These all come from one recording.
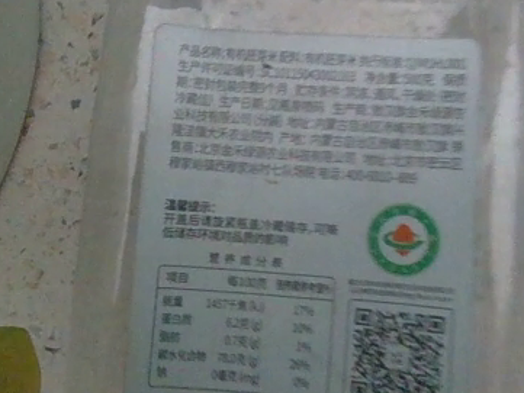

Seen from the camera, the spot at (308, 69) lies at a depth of one hundred one millimetres.
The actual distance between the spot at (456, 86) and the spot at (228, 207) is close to forty-six millimetres.
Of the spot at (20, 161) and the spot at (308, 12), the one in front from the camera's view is the spot at (308, 12).
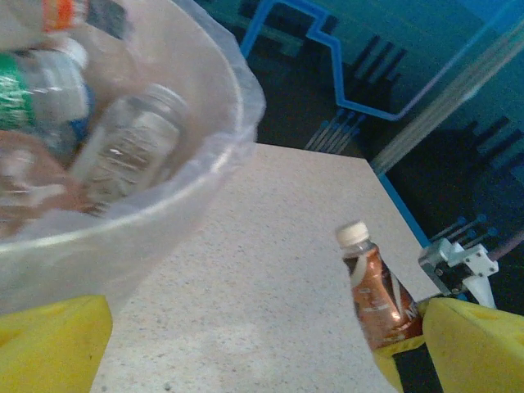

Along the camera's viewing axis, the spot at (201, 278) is four hundred forty-six millimetres out.
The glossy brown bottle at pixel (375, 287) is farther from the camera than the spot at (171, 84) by forty-three millimetres.
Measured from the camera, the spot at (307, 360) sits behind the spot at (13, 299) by three hundred forty-four millimetres.
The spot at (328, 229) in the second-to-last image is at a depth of one hundred millimetres.
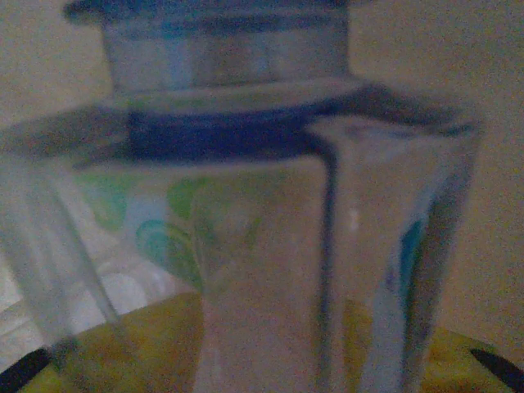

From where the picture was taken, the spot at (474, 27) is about two hundred thirty-three millimetres away.
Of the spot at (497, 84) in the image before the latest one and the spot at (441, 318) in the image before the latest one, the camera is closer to the spot at (441, 318) in the image before the latest one.
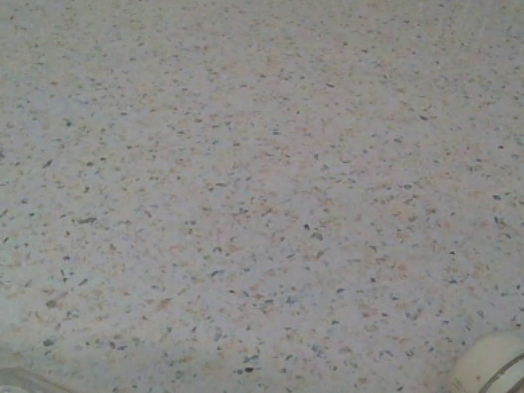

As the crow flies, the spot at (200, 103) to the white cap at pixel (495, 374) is two hundred eleven millimetres.
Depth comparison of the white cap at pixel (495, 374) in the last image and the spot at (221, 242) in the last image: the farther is the spot at (221, 242) in the last image.
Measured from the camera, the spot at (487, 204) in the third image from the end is seven hundred fourteen millimetres away.
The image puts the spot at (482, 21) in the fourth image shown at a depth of three hundred sixty-six millimetres.
